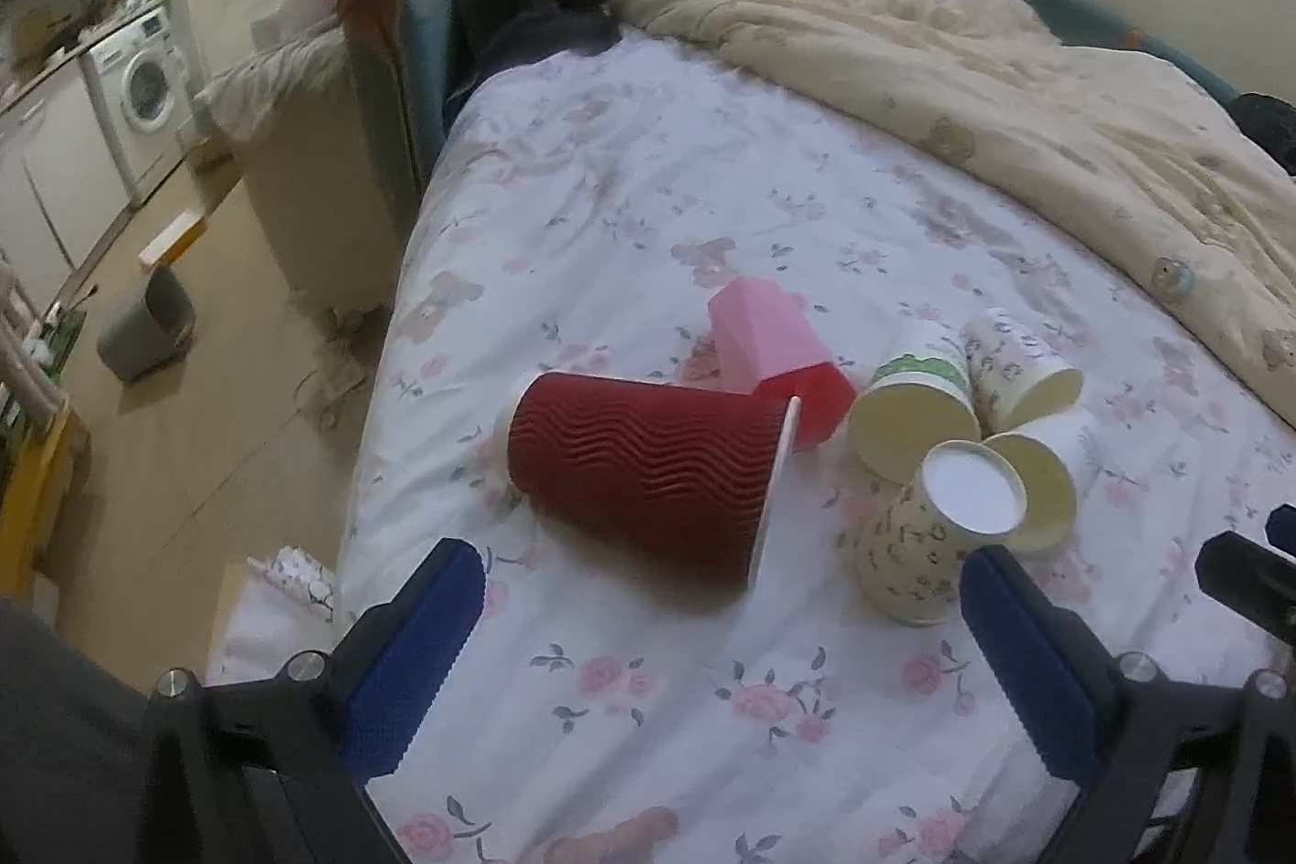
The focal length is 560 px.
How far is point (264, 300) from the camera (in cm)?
99.5
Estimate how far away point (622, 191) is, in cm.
45.8
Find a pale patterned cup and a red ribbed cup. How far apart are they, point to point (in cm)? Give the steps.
Pale patterned cup: pixel (963, 501), depth ≈ 22.2 cm
Red ribbed cup: pixel (669, 473), depth ≈ 21.8 cm
Gap in the image plane ≈ 12.5 cm
Depth gap = 22.2 - 21.8 = 0.4 cm
Total distance = √(gap in the image plane² + depth gap²) = √(12.5² + 0.4²) = 12.5 cm
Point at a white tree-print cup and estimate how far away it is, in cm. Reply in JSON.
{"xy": [1018, 378], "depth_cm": 29.6}
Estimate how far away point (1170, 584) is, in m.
0.252
